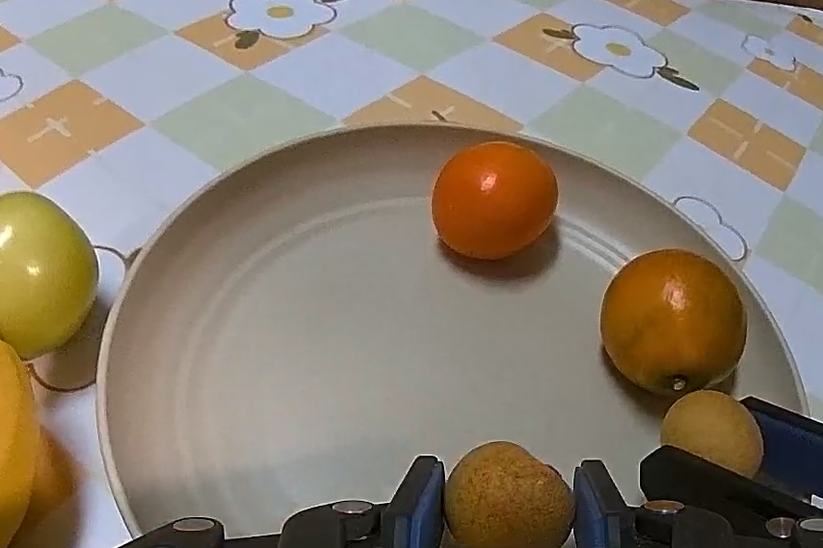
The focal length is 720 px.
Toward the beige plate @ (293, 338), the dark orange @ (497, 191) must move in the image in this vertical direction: down.
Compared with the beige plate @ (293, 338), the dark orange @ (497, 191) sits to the right in the photo.
